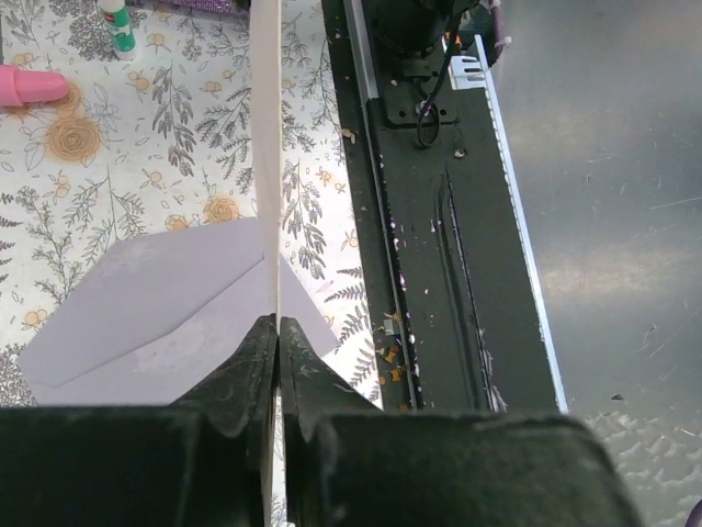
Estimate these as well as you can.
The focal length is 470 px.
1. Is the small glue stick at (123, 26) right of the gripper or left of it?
Left.
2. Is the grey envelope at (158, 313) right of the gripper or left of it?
Left.
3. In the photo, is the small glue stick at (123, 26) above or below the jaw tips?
Above.
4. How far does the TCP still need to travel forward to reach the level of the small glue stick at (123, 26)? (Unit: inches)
12.5 in.
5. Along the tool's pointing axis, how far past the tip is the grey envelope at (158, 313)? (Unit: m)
0.132 m.
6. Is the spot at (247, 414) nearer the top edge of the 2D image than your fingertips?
No.
